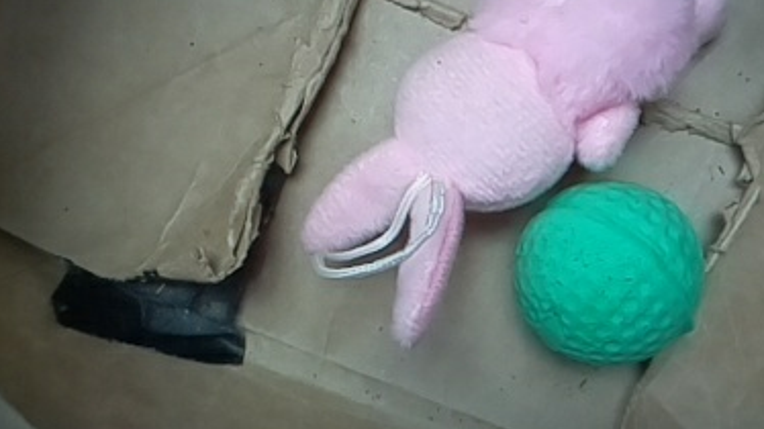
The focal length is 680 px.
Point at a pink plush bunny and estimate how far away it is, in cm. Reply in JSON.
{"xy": [587, 25], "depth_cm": 12.2}
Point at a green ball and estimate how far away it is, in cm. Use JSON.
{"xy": [609, 256], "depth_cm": 13.0}
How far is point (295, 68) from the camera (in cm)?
15.7
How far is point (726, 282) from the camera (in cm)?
15.8
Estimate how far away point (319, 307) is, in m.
0.17
